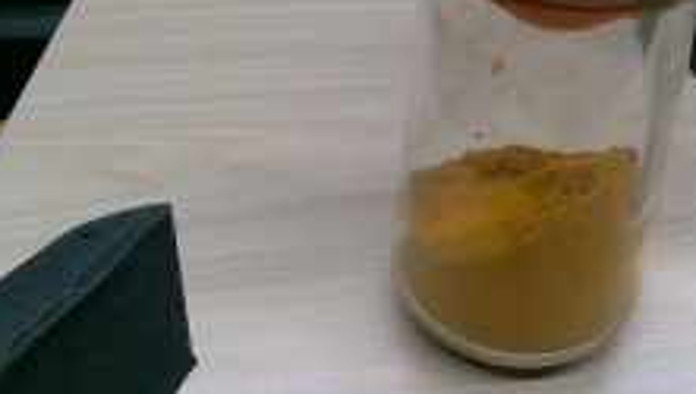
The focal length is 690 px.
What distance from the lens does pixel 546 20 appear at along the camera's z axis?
0.360ft

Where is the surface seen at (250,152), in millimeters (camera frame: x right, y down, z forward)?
(-32, -15, 243)

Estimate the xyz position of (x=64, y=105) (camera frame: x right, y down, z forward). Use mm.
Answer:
(-103, -34, 271)

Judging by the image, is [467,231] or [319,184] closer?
[467,231]

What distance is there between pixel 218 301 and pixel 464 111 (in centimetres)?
9.4

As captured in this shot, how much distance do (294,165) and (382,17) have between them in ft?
0.393

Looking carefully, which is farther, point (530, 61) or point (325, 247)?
point (325, 247)

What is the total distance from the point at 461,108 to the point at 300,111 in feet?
0.453

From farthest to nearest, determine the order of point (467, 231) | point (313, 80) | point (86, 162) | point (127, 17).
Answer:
point (127, 17), point (313, 80), point (86, 162), point (467, 231)

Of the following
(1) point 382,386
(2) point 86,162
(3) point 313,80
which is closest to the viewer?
(1) point 382,386

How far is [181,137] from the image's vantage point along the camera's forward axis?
25.2cm

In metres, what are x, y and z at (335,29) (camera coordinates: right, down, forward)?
(-0.005, -0.076, 0.315)

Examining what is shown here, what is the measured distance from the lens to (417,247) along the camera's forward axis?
6.28 inches

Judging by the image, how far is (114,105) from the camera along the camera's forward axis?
270 millimetres

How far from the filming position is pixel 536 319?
0.149 meters

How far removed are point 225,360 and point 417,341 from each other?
0.048 meters

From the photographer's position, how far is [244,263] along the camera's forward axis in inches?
7.95

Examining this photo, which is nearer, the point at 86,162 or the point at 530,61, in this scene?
the point at 530,61

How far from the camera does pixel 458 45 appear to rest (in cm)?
12.4

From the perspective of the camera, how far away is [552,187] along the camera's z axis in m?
0.131

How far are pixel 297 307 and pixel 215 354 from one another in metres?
0.024

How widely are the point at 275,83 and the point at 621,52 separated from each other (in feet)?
0.604

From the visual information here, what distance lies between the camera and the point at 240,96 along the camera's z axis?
27.2cm
